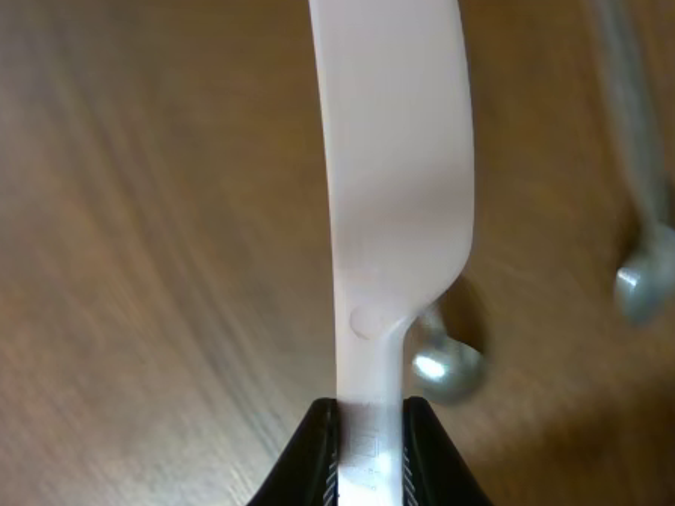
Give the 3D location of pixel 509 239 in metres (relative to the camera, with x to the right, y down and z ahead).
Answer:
(0.065, -0.005, 0.179)

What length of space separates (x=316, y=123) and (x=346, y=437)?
0.11 meters

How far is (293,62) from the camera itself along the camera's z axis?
166 millimetres

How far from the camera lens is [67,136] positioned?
0.17 metres

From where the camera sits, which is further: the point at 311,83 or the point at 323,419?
the point at 311,83

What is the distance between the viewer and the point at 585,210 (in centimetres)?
17.5

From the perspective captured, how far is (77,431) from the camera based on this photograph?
8.19 inches

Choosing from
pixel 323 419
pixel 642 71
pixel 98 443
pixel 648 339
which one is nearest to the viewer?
pixel 323 419

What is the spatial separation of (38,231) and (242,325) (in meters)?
0.08

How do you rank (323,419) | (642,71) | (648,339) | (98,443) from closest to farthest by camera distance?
(323,419), (642,71), (648,339), (98,443)

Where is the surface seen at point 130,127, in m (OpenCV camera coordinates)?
(-0.071, -0.043, 0.173)

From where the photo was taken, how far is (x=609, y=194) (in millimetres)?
173

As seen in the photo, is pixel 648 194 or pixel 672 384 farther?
pixel 672 384

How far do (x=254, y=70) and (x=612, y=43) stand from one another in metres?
0.12

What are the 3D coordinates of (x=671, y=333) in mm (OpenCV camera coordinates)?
(136, 33, 188)

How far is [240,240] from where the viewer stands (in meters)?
0.18

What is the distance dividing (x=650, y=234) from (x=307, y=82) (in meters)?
0.14

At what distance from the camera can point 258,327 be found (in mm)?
192

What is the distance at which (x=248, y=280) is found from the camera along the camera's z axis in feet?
0.61

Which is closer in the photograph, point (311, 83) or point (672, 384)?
point (311, 83)

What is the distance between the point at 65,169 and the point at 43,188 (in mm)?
11

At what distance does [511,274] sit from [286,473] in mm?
140

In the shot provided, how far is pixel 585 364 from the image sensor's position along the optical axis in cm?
19.3
